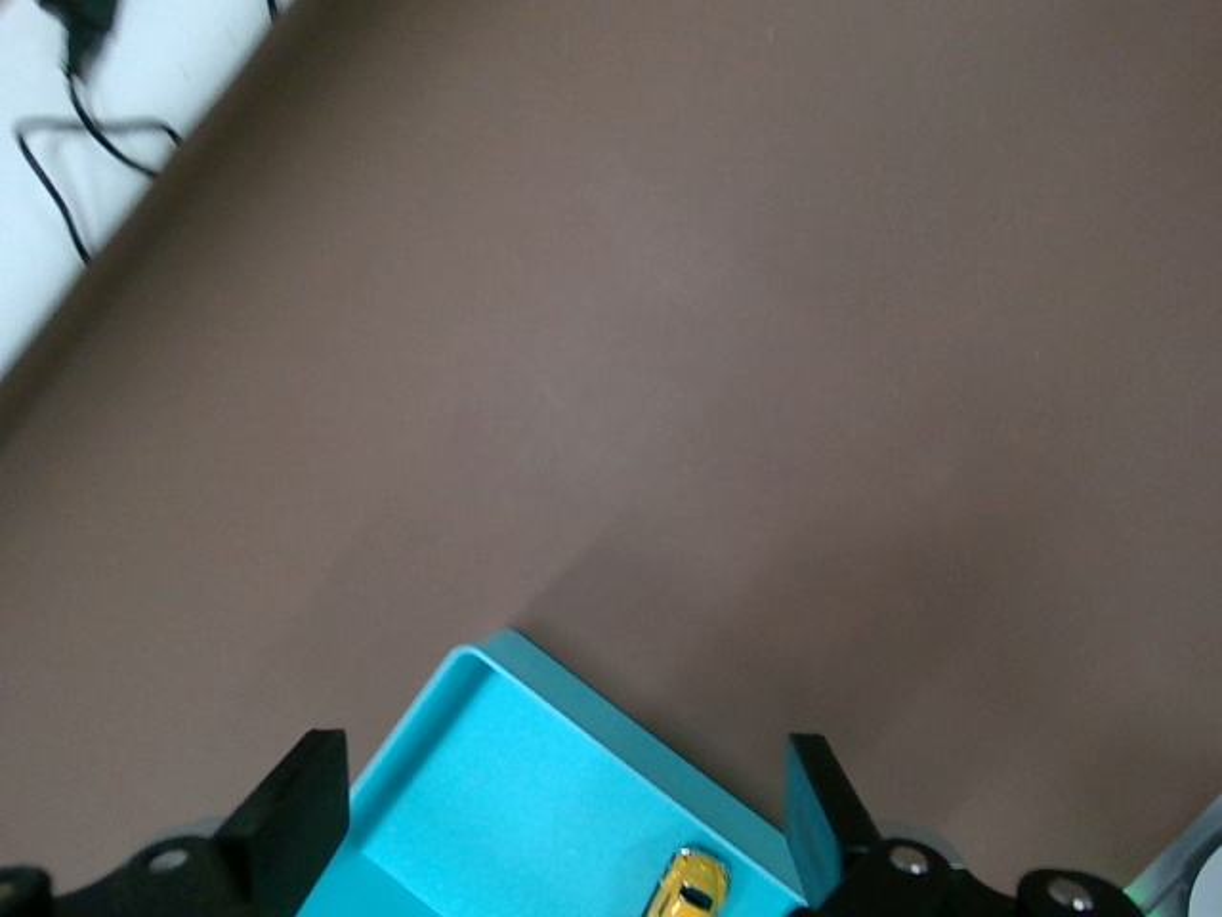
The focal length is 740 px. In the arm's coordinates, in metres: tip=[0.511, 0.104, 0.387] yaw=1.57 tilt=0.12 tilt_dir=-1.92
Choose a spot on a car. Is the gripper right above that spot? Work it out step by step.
Car: pixel (686, 885)
Going straight down, the gripper lands at: (663, 524)
Gap right in the picture ≈ 0.015 m
Gap up in the picture ≈ -0.251 m
Picture right, in the arm's axes = (cos(yaw), sin(yaw)) = (cos(1.57), sin(1.57)) = (0.001, 1.000)
Picture up, in the arm's axes = (-sin(yaw), cos(yaw)) = (-1.000, 0.001)
Move = gap right × picture right + gap up × picture up = 0.015 × (0.001, 1.000) + (-0.251) × (-1.000, 0.001) = (0.251, 0.015) m
New position = tip + move = (0.511, 0.104) + (0.251, 0.015) = (0.762, 0.119) m
Length of the move = √(0.251² + 0.015²) = 0.251 m
Lined up (within 0.02 m)? 0.251 ≥ 0.02, so no
